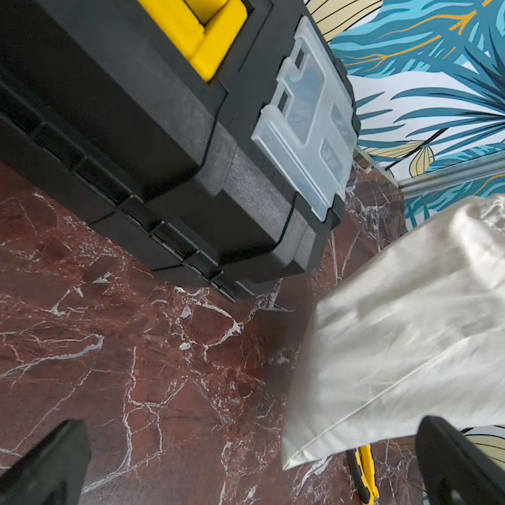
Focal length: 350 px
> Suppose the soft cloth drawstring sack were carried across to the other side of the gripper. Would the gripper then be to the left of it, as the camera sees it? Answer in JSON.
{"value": "no"}
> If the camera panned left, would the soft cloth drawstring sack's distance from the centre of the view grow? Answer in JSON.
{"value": "yes"}
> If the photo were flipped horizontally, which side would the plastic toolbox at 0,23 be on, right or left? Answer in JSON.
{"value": "right"}
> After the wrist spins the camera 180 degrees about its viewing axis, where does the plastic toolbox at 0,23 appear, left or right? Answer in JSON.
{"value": "right"}
